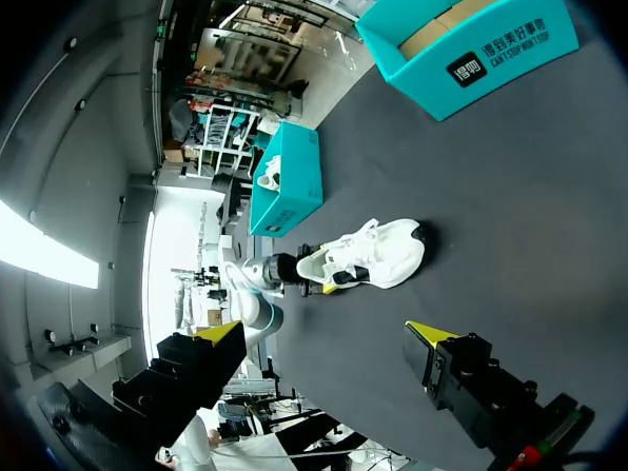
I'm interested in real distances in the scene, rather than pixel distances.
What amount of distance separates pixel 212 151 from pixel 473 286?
4939 mm

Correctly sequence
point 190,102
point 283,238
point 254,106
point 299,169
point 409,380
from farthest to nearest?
point 254,106
point 190,102
point 283,238
point 299,169
point 409,380

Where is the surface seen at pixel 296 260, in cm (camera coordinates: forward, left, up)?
(56.9, 4.5, -6.5)

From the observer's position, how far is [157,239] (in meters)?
4.10

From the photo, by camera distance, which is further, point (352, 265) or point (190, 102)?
point (190, 102)

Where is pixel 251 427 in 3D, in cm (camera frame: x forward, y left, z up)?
(163.5, 71.3, -203.6)

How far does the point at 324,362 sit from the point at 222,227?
419.0 cm

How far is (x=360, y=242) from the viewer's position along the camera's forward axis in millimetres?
370

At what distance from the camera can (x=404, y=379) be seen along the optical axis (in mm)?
329

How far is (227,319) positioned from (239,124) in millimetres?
3744

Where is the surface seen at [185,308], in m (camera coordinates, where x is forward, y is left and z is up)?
(2.132, 1.477, -0.810)

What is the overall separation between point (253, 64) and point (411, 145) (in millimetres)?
5638

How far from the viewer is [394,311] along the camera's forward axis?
382mm

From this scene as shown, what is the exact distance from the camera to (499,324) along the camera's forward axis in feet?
0.66

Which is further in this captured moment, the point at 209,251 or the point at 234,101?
the point at 209,251

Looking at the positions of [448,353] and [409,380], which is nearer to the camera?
[448,353]

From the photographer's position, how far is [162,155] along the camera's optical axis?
166.79 inches

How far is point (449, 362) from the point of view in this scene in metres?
0.06

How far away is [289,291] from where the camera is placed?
0.84 metres

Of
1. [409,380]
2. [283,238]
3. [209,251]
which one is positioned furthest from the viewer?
[209,251]

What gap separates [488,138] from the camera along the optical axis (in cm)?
23.4

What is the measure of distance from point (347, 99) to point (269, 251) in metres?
0.80

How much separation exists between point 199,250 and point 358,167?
405.6 cm
